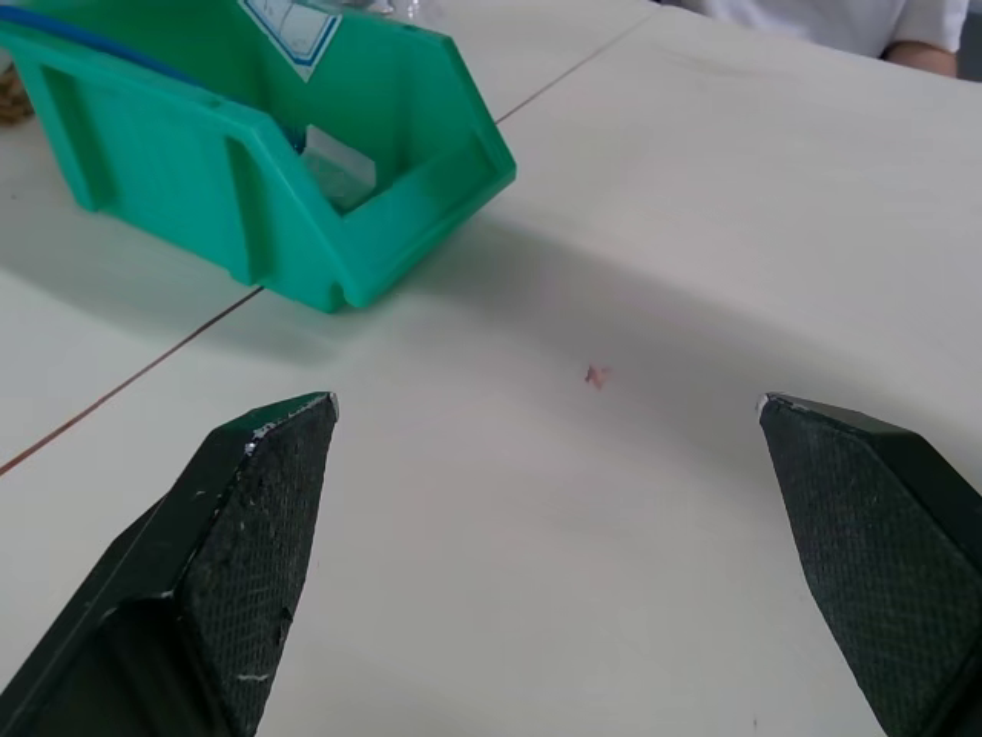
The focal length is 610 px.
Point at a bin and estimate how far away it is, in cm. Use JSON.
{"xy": [276, 171], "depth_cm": 18.8}
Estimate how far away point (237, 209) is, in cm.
21.0
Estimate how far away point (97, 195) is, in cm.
25.4
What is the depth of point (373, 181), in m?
0.294
